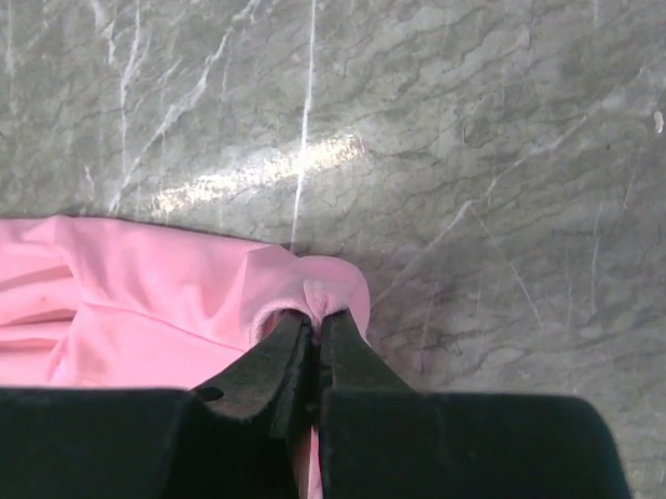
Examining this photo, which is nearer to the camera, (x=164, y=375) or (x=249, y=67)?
(x=249, y=67)

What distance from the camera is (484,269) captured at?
230 mm

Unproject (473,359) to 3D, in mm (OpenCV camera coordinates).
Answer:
(69, 53, 238)

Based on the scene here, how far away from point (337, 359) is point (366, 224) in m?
0.15

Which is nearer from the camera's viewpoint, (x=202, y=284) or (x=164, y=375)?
(x=202, y=284)

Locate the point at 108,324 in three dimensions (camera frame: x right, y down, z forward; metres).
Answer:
(-0.125, 0.042, 0.274)

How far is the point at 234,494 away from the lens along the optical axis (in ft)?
0.16

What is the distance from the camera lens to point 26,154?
0.954 feet

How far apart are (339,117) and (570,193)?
11.2 centimetres

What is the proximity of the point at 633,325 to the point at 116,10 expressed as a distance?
0.30 metres

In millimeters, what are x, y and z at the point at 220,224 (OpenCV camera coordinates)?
(-60, -13, 263)

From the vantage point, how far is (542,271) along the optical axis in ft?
0.73

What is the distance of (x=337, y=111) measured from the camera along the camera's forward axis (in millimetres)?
236

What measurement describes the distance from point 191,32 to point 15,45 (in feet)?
0.38

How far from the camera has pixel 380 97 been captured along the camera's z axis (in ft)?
0.75

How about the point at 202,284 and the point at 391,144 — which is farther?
the point at 202,284

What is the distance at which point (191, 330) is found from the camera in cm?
25.9

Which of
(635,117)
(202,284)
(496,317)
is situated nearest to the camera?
(635,117)

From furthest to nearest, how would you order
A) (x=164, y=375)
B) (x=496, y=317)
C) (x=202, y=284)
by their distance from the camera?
(x=164, y=375), (x=202, y=284), (x=496, y=317)

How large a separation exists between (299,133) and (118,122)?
0.347ft

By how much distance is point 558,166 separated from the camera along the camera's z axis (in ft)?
0.70

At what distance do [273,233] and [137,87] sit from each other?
109 mm

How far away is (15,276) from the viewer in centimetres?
29.8
